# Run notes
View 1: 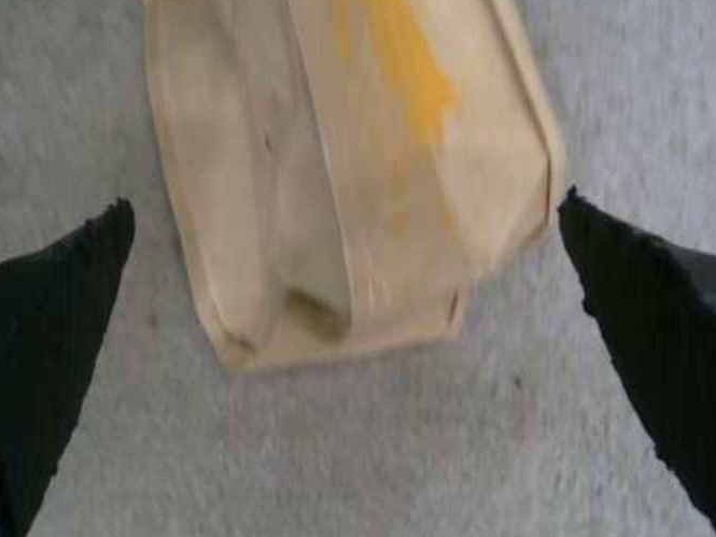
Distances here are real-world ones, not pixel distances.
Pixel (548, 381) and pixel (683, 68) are 11.9 cm apart.
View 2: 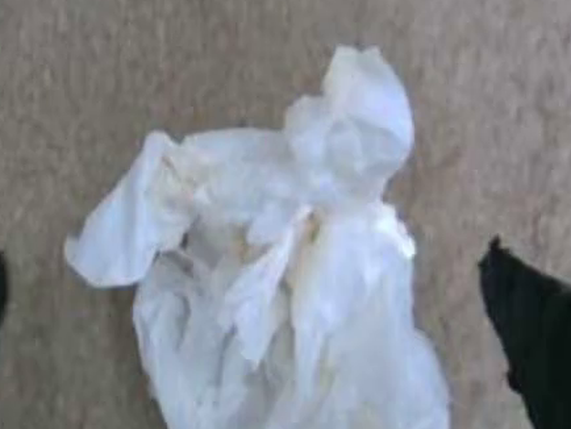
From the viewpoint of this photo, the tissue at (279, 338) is 12.5 cm away.
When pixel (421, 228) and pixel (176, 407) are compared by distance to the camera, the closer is pixel (176, 407).
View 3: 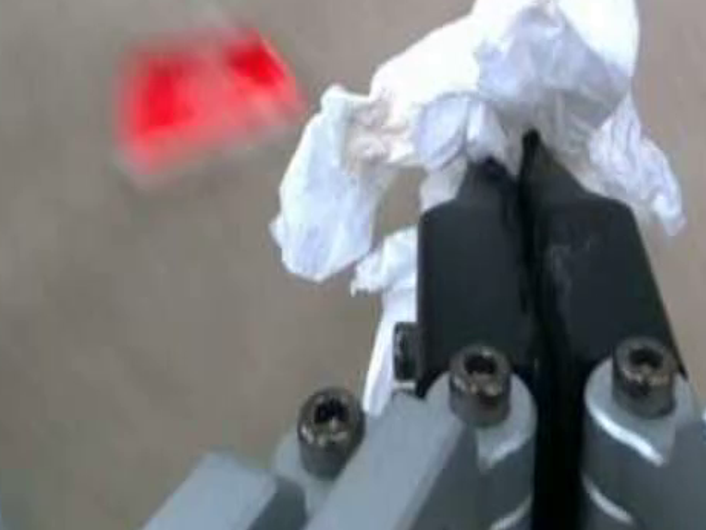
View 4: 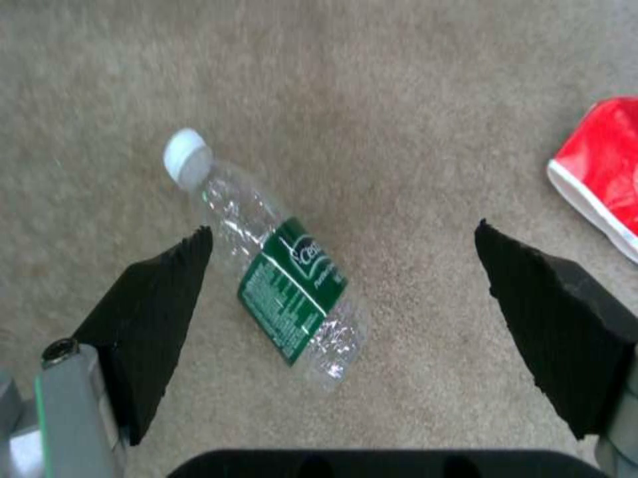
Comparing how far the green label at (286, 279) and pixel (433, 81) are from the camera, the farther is pixel (433, 81).
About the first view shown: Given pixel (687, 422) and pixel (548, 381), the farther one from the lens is pixel (548, 381).
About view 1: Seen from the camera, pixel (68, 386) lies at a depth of 9.1 cm.
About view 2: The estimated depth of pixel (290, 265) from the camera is 12.2 cm.
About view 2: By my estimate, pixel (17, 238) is 13.1 cm from the camera.
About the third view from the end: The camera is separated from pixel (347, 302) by 12.3 cm.
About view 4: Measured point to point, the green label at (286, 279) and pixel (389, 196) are 12.5 cm apart.
